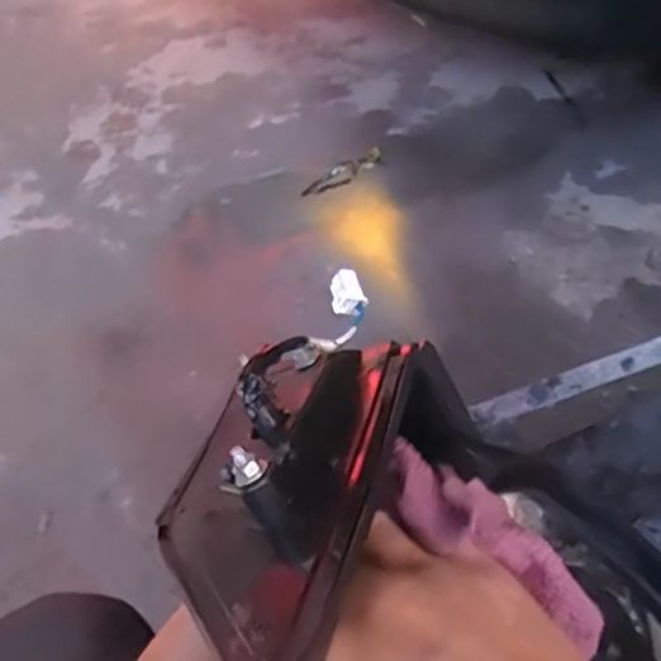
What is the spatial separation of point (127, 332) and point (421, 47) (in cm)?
109.2

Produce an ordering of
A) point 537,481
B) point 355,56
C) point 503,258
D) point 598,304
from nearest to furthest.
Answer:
point 537,481 → point 598,304 → point 503,258 → point 355,56

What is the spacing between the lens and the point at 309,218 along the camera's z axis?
57.45 inches

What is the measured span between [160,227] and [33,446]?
1.744ft

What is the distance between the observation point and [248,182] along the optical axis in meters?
1.563

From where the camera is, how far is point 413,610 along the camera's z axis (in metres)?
0.225

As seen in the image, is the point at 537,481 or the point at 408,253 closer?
the point at 537,481

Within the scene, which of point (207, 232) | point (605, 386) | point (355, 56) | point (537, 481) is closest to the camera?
point (537, 481)

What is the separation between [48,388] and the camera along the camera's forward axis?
1.222 metres

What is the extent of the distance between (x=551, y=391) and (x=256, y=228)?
3.039ft

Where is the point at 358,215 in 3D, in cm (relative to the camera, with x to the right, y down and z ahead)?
(5.8, -23.5, 144.8)

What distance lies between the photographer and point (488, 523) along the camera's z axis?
0.905 ft

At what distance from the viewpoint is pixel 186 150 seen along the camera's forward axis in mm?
1657

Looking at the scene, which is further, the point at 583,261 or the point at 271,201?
the point at 271,201

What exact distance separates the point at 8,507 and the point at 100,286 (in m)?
0.471

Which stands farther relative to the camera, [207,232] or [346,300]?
[207,232]

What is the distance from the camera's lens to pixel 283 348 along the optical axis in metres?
0.322

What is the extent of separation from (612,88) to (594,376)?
47.56 inches

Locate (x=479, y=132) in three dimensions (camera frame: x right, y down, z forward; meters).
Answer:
(0.338, -0.450, 1.606)

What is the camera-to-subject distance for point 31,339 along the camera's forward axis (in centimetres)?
129.6

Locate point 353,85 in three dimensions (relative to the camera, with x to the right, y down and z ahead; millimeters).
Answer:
(59, -615, 1776)

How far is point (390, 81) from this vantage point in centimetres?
177.3

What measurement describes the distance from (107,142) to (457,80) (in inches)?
33.97
